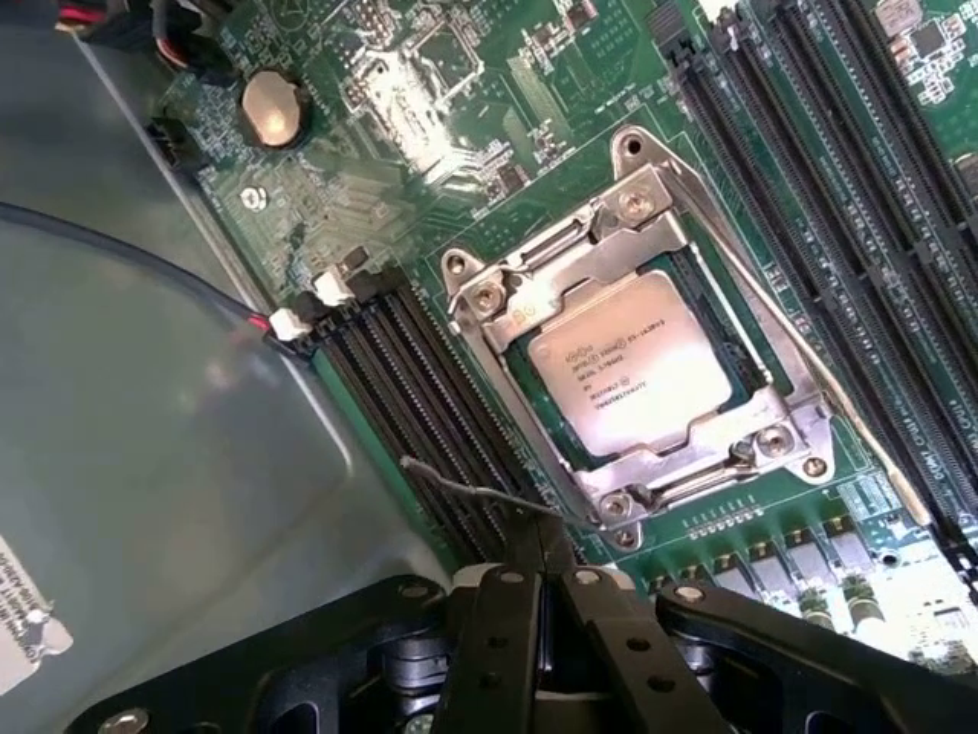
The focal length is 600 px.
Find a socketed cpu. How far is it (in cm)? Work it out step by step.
Location: (650, 367)
Opposite edges: (588, 301), (677, 443)
Span in the image = √((677 - 588)² + (443 - 301)²) = 168 px
Physical span ≈ 4.4 cm
Depth = focal length × physical span / span in the image = 600 × 4.4 / 168 = 15.7 cm
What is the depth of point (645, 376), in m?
0.157
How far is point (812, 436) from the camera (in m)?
0.153
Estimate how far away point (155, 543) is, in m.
0.135
